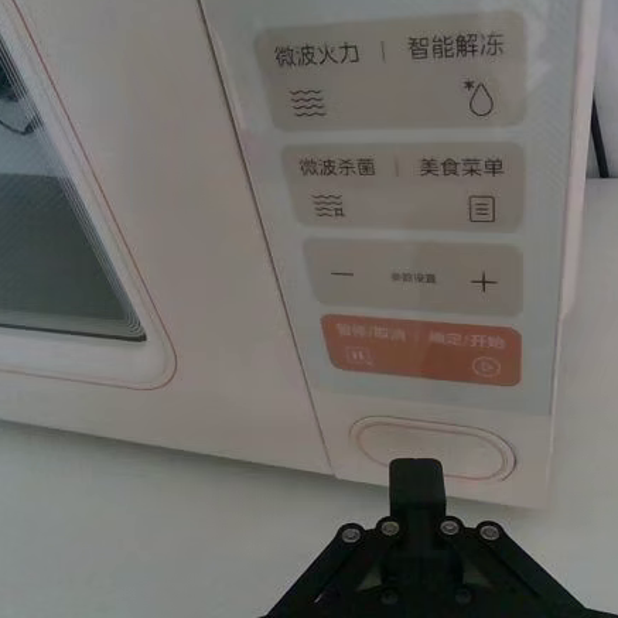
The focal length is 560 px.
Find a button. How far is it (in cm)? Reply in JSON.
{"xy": [474, 454], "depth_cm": 18.5}
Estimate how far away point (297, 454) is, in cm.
21.2
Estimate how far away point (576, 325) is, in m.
0.294
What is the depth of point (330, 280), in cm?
15.6
